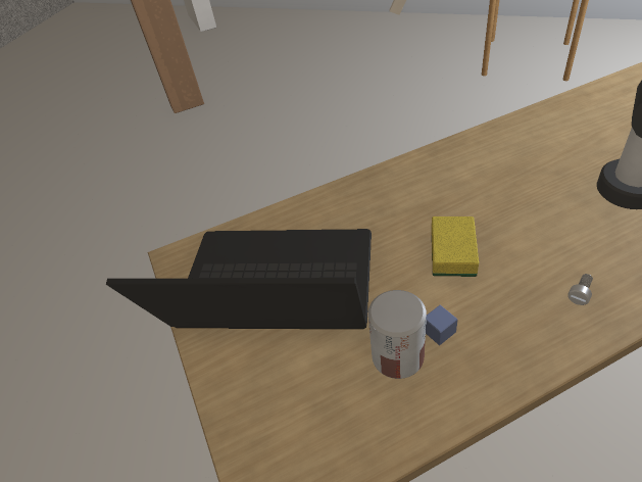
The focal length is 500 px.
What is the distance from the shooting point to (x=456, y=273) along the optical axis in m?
0.79

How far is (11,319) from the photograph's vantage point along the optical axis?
5.618ft

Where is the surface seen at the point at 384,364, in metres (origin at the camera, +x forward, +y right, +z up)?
(0.666, 0.085, -0.165)

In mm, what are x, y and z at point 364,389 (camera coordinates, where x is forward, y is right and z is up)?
(681, 60, -203)

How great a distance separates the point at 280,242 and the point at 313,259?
0.252 feet

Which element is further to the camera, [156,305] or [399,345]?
[156,305]

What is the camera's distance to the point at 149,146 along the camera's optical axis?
235.5cm

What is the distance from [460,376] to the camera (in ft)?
2.22

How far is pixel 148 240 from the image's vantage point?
190.3 cm

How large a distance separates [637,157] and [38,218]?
6.845ft

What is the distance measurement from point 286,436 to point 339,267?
0.28 m

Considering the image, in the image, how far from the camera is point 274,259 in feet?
2.81

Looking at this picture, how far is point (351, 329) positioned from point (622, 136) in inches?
27.94

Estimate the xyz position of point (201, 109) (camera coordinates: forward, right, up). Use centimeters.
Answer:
(253.6, -58.9, 64.9)

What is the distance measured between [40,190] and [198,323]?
5.891ft

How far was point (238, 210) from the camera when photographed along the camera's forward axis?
6.430 feet

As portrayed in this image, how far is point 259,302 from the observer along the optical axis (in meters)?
0.66

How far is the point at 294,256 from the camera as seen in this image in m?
0.86

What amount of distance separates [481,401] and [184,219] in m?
1.54
